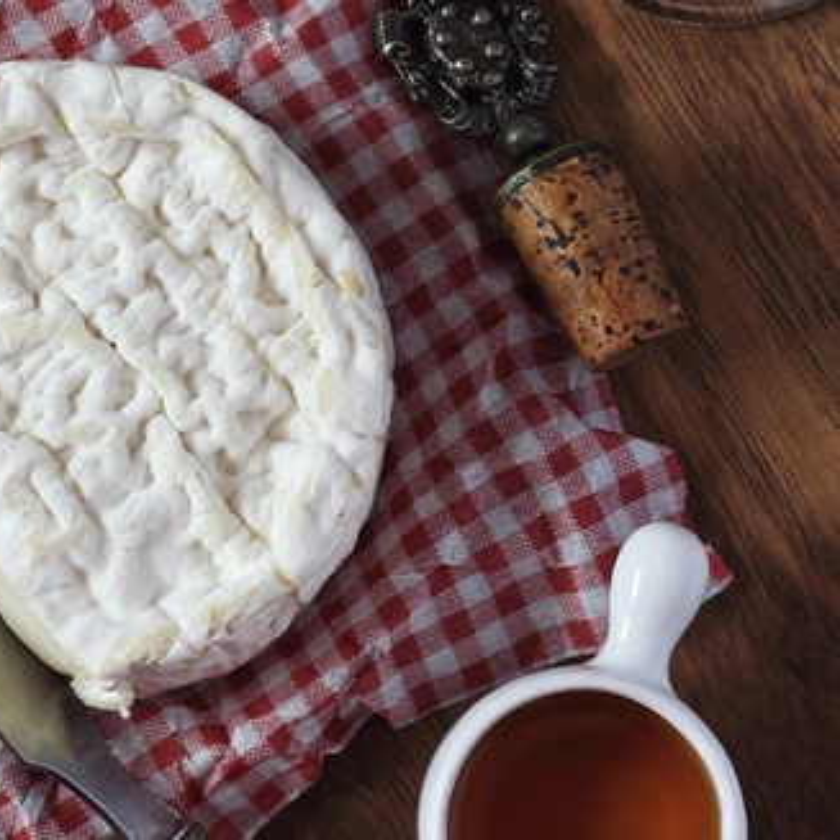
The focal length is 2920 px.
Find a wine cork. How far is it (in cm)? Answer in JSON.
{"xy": [589, 253], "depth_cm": 49.5}
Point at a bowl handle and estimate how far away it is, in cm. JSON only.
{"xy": [653, 602], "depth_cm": 47.3}
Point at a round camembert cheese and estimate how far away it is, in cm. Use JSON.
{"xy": [80, 371], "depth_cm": 48.6}
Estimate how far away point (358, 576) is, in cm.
50.4
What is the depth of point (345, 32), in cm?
51.5
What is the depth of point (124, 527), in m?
0.479
